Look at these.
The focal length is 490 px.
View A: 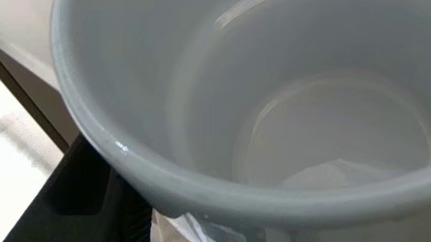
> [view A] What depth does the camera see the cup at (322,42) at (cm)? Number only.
12.5
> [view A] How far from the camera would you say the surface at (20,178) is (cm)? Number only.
151.8
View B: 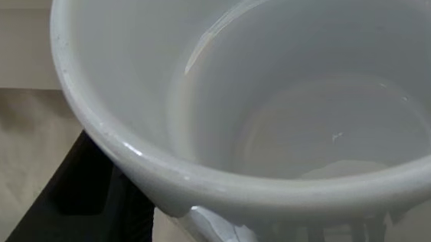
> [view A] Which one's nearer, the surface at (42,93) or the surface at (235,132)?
surface at (235,132)
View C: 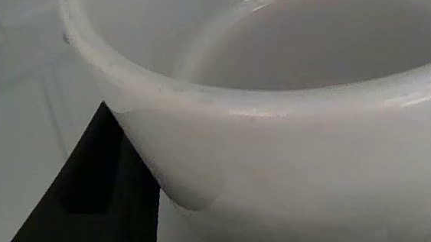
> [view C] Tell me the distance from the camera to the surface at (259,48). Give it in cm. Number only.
12.2
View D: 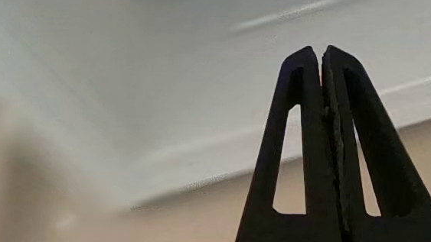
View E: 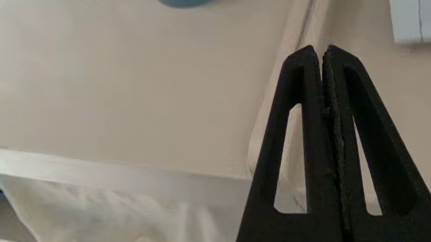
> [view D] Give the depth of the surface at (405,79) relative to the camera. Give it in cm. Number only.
22.7
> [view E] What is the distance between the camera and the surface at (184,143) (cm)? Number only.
43.7
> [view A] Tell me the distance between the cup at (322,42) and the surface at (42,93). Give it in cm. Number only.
75.2
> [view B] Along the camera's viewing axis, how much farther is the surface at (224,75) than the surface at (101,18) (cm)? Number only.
3.6
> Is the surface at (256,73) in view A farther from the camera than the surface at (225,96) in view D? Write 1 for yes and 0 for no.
0
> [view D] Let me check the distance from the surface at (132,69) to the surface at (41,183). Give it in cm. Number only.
10.4
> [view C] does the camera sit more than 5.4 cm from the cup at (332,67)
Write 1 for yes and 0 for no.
1
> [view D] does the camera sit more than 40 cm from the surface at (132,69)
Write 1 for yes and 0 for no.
0
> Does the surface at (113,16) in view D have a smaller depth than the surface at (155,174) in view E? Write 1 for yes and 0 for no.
1
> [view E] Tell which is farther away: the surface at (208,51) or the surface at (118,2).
surface at (118,2)
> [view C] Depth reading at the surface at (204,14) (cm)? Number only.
11.9
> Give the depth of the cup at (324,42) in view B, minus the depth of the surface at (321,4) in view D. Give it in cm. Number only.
-13.2
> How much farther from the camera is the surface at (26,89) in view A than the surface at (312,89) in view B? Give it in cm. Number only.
66.8
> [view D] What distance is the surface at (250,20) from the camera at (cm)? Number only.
26.8
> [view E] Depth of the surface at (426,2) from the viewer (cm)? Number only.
35.8
